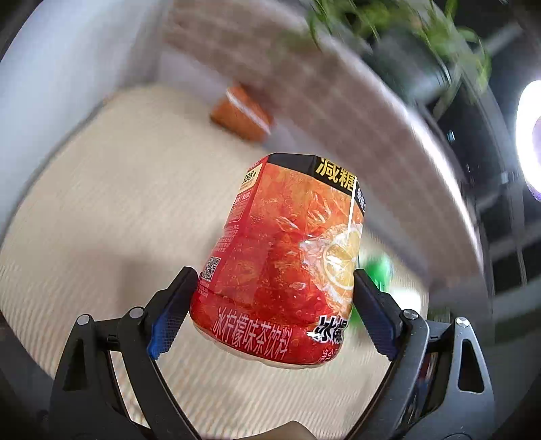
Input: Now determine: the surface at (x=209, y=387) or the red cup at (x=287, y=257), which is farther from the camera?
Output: surface at (x=209, y=387)
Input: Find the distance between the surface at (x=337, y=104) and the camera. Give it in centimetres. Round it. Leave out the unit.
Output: 24
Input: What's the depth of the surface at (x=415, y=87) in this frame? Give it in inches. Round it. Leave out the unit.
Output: 9
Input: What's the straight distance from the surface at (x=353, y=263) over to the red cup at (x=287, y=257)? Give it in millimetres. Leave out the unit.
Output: 35
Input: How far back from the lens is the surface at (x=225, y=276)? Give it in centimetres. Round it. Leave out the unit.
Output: 8
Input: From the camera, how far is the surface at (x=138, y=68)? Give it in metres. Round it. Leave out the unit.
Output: 0.24
